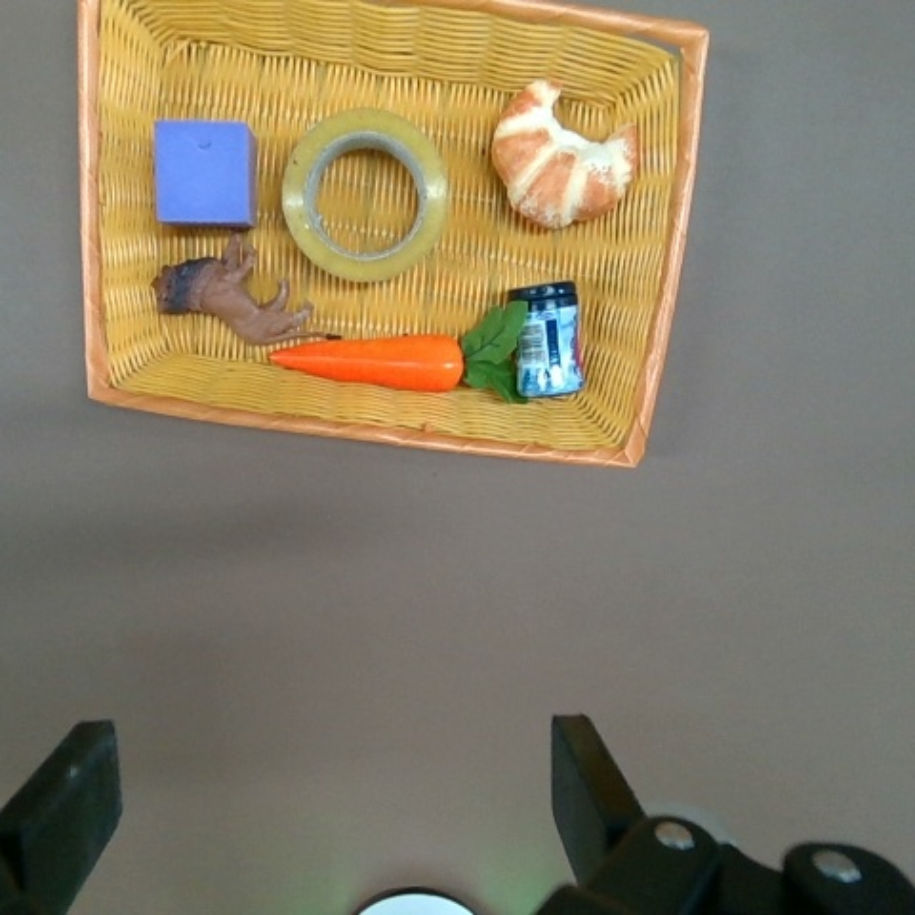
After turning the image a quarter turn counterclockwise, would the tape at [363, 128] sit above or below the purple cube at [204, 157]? above
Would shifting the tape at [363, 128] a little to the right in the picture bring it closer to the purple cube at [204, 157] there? no
